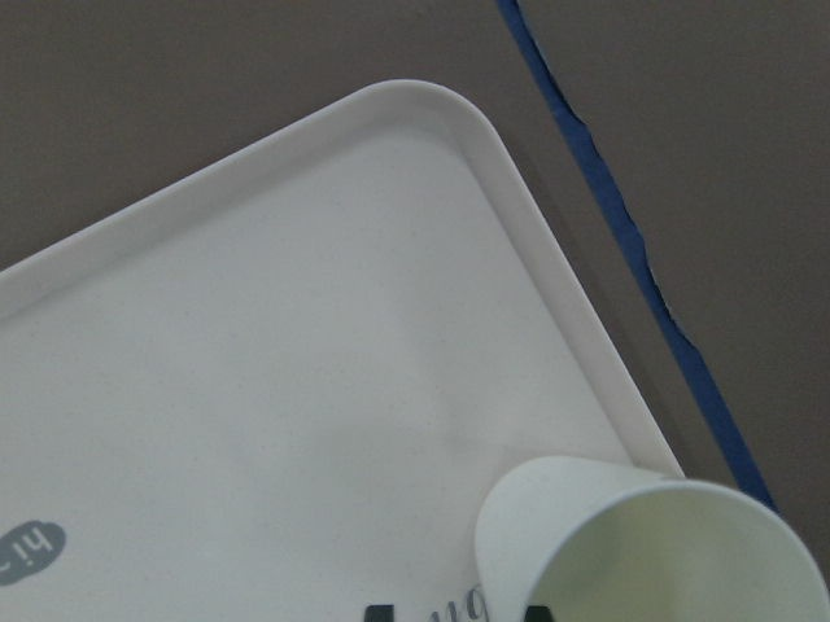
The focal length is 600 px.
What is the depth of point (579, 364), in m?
0.22
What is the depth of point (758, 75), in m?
0.23
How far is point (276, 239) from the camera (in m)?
0.21
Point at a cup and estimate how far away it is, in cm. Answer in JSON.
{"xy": [592, 541], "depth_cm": 21.2}
